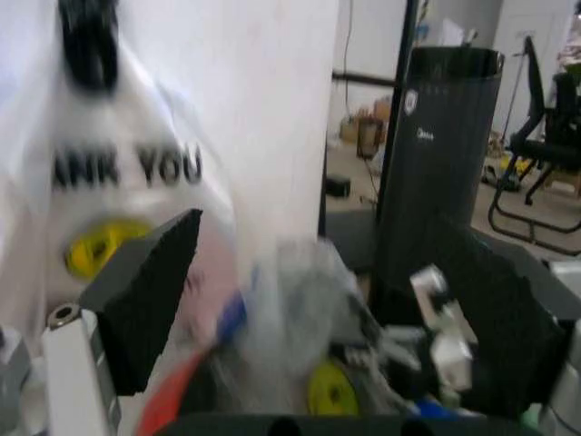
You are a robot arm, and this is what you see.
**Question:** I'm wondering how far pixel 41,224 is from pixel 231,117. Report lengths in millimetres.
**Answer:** 308 mm

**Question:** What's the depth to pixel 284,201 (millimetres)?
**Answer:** 673 mm

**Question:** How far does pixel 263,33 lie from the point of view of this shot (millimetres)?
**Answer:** 528 mm

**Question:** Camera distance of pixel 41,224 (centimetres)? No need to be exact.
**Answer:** 28 cm

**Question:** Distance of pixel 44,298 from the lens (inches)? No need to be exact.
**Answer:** 14 in

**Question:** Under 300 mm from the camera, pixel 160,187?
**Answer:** no

